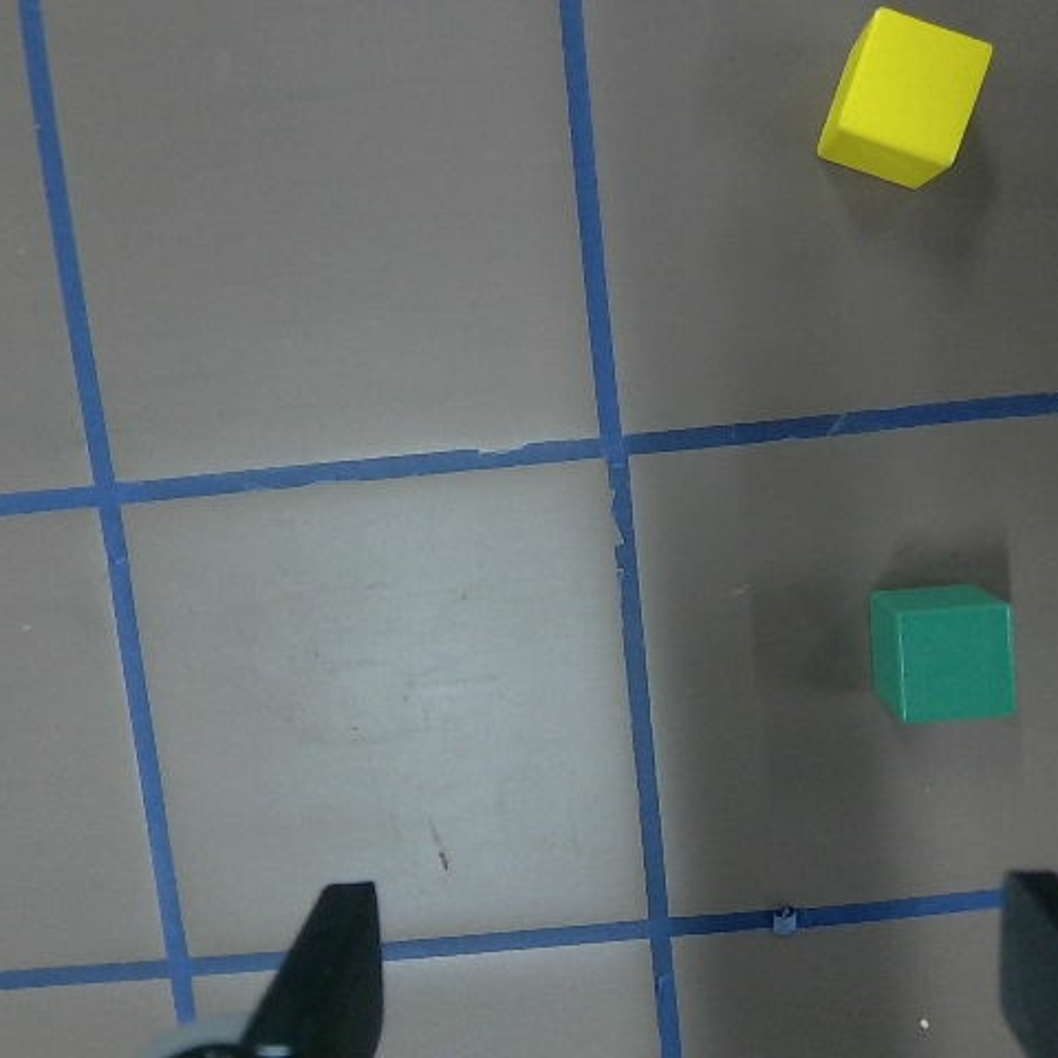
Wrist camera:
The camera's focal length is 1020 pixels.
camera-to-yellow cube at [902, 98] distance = 40.5 cm
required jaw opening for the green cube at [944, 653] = 6.1 cm
